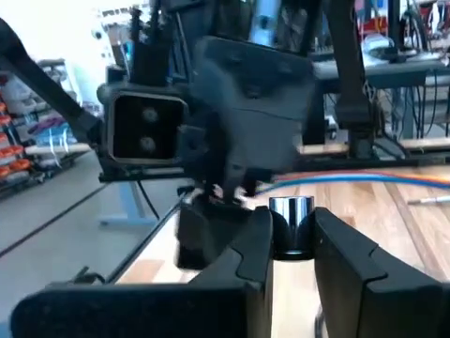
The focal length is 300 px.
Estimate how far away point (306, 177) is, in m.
0.635
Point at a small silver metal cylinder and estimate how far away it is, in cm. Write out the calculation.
Position in the image: (292, 231)
Edges: (291, 197), (291, 260)
Span in the image = 260 − 197 = 63 px
Physical span ≈ 2.1 cm
Depth = focal length × physical span ÷ span in the image = 300 × 2.1 ÷ 63 = 10.0 cm
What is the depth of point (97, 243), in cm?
202.9
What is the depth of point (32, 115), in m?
3.205
